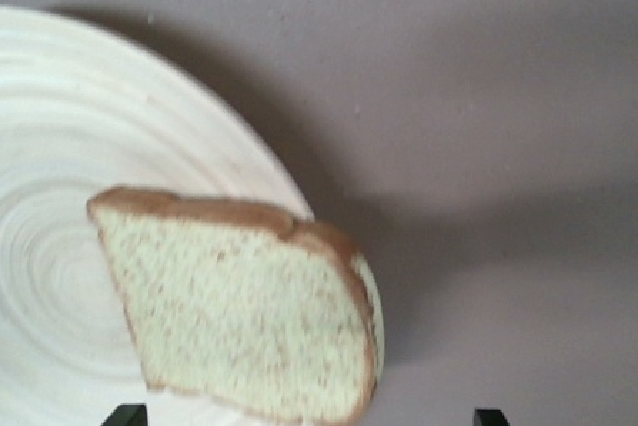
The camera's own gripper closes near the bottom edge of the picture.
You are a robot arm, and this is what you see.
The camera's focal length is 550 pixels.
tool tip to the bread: 9.2 cm
